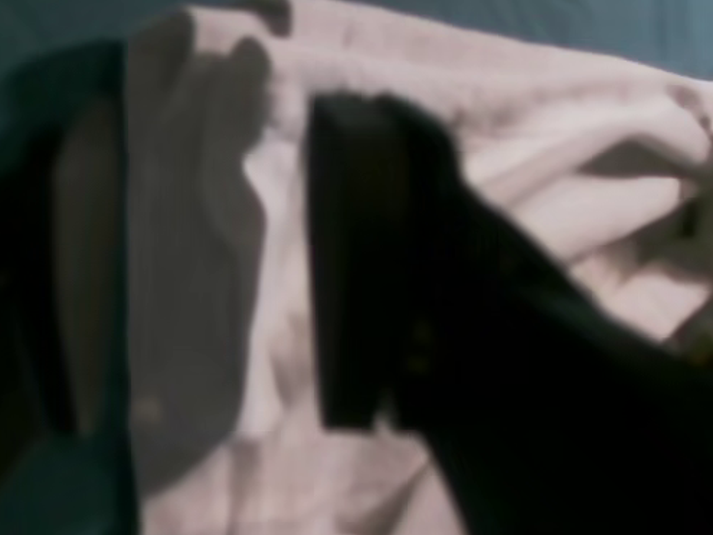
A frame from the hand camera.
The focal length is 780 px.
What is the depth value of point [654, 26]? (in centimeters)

46.8

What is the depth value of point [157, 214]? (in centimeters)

16.0

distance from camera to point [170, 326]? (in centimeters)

17.5

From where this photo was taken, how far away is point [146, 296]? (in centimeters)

17.1

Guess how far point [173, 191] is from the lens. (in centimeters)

15.7

